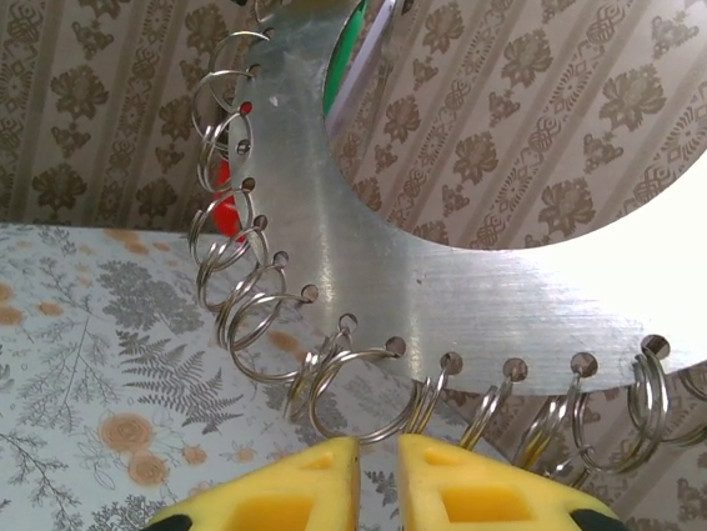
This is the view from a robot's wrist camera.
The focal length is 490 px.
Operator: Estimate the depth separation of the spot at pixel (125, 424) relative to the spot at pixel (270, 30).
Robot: 27.8 cm
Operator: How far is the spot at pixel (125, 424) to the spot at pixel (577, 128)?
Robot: 56.8 cm
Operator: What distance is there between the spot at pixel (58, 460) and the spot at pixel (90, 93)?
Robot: 49.7 cm
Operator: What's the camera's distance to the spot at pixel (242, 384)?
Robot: 51.3 cm
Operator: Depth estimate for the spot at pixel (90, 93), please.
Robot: 66.0 cm
